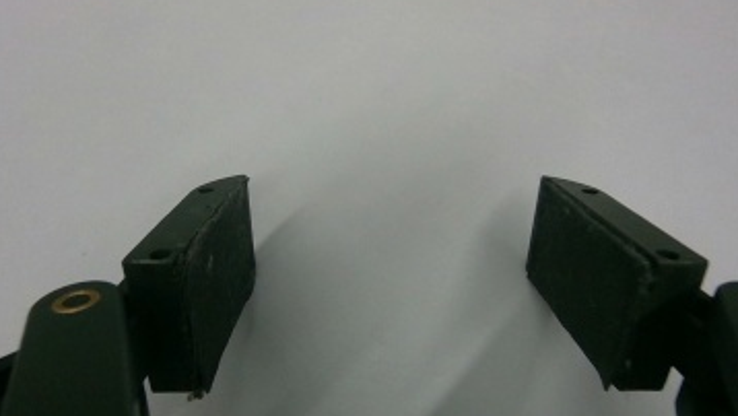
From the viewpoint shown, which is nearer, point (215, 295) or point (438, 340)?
point (215, 295)

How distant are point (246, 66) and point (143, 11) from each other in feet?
0.145

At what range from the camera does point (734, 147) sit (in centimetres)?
13.5

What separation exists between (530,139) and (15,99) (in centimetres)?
15.7

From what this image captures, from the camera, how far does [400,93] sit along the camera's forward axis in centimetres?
14.2

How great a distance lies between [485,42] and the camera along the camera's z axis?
0.150m

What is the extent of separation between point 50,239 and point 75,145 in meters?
0.029

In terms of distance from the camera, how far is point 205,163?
0.421 feet

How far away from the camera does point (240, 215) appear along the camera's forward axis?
9.8cm

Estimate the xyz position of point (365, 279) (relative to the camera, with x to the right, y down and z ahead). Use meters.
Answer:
(-0.001, 0.019, 0.119)

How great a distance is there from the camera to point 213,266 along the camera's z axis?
8.0 cm

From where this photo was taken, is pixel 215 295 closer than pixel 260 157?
Yes

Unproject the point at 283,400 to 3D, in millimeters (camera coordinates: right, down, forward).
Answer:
(-21, 47, 107)

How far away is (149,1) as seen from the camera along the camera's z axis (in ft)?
0.500

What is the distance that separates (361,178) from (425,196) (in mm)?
19

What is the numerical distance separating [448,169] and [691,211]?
0.068m

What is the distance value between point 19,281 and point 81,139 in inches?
1.69

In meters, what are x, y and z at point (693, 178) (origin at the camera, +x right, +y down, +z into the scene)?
(0.093, -0.009, 0.129)

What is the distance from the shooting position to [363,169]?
0.130 metres

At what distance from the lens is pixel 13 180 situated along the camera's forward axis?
0.126 m
